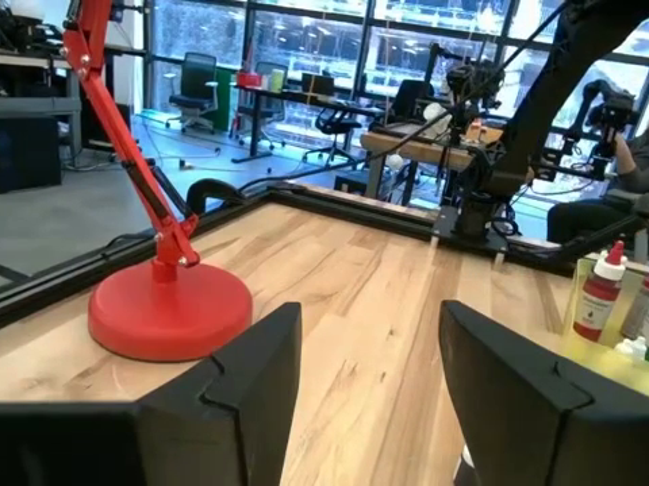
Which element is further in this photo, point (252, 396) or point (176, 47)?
point (176, 47)

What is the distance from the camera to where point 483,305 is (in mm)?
546

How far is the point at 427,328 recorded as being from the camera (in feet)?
1.56

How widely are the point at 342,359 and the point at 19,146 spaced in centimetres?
345.7

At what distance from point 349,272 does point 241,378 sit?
51.6 cm

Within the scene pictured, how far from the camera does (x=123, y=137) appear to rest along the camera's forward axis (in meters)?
0.41

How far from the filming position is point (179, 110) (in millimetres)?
4687

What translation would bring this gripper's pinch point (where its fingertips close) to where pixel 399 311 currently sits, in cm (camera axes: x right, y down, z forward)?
(7.4, 5.8, 39.2)

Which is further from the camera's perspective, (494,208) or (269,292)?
(494,208)

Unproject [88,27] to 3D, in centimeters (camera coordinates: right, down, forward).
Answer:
(-22.2, -20.3, 41.6)

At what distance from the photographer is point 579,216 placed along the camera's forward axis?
2.21 metres

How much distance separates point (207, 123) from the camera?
4620 millimetres

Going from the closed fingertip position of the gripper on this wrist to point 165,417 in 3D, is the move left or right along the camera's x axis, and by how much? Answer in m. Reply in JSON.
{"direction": "left", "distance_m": 0.027}

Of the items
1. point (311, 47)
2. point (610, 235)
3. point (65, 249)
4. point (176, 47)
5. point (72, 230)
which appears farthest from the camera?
point (176, 47)

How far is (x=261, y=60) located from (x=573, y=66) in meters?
4.13

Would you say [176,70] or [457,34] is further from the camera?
[176,70]

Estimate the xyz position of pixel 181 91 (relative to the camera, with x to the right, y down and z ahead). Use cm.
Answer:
(-149.0, -158.9, 460.8)

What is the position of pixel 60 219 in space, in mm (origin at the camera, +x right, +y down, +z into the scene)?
(-1653, -147, 2757)

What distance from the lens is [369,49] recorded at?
12.820ft

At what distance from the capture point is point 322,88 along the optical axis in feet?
13.34

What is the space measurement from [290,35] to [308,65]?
32.0cm

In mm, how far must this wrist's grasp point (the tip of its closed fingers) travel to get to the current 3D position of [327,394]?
265

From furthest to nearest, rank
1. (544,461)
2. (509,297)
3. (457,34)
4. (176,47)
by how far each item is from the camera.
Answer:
(176,47) > (457,34) > (509,297) > (544,461)

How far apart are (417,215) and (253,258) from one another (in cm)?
37.9

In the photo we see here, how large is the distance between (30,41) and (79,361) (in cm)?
364.2

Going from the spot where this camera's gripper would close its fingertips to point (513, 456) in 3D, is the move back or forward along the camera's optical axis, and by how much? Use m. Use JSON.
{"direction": "back", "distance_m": 0.039}

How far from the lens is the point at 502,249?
2.298ft
